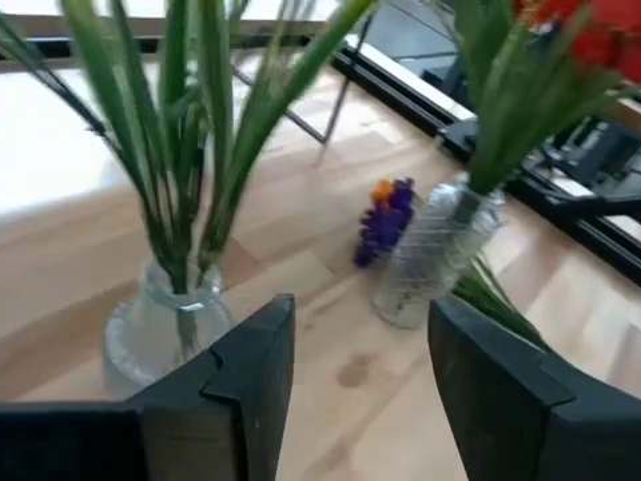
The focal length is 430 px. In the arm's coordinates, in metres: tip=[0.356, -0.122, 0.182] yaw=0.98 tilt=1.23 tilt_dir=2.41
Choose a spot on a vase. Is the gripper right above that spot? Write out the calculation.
Vase: at (163, 318)
Where the gripper would land: below the image
Gap right in the image ≈ -0.053 m
Gap up in the image ≈ 0.041 m
Image right, in the arm's axes = (cos(yaw), sin(yaw)) = (cos(0.98), sin(0.98)) = (0.557, 0.830)
Image up, in the arm's axes = (-sin(yaw), cos(yaw)) = (-0.830, 0.557)
Move = gap right · image right + gap up · image up = -0.053 · (0.557, 0.830) + 0.041 · (-0.830, 0.557) = (-0.064, -0.021) m
Target = tip + move = (0.356, -0.122) + (-0.064, -0.021) = (0.292, -0.143) m
Length of the move = √((-0.064)² + (-0.021)²) = 0.067 m
Lined up (within 0.02 m)? 0.067 ≥ 0.02, so no
